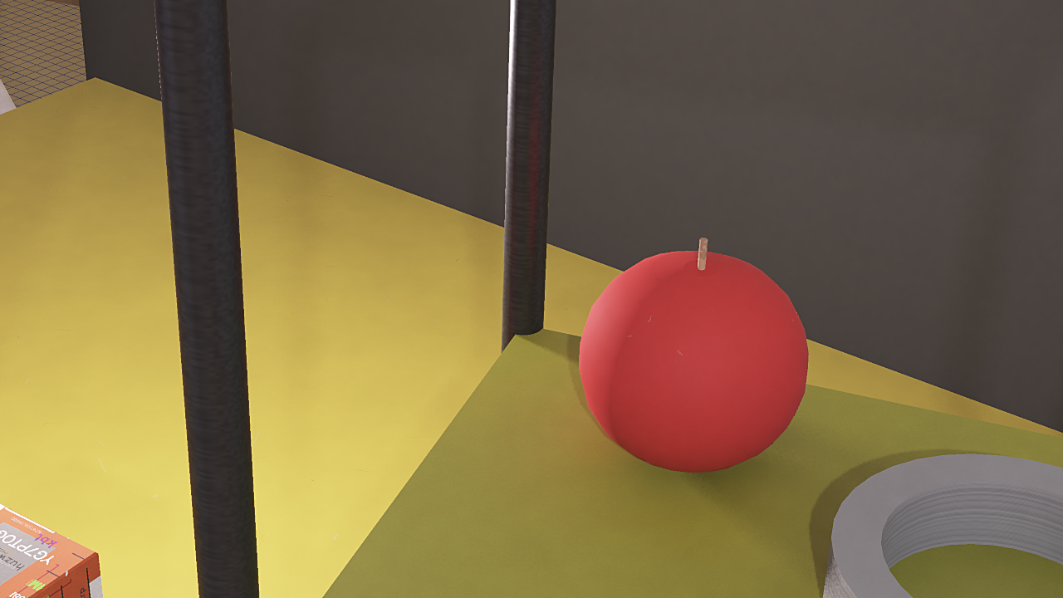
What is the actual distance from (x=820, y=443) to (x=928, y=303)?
604mm

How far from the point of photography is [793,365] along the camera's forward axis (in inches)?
22.34

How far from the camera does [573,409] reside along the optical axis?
0.624m

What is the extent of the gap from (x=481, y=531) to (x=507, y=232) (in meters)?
0.129

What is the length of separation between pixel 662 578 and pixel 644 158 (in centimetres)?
76.2

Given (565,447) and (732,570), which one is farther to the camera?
(565,447)

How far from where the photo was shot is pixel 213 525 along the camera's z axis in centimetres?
44.9

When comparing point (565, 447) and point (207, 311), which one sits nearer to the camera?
point (207, 311)

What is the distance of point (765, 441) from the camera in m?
0.573

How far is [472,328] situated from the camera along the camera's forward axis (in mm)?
1259

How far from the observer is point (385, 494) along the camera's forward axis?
108.7cm

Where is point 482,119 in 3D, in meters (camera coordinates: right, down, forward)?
(-0.036, -0.134, 1.361)

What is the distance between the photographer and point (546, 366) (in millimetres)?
648

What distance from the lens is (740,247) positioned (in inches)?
49.77

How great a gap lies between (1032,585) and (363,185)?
0.959 metres

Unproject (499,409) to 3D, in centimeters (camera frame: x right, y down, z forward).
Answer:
(-1.1, 3.8, 62.3)

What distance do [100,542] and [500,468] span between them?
51.0cm

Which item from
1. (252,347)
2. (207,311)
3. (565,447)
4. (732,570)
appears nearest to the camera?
(207,311)

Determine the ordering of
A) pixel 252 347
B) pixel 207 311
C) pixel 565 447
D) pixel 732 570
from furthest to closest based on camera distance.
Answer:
pixel 252 347, pixel 565 447, pixel 732 570, pixel 207 311

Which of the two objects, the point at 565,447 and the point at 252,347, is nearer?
the point at 565,447

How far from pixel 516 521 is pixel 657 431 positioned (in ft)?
0.172

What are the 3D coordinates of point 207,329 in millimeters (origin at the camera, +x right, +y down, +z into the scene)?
(-75, 7, 421)

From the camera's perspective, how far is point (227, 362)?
16.82 inches
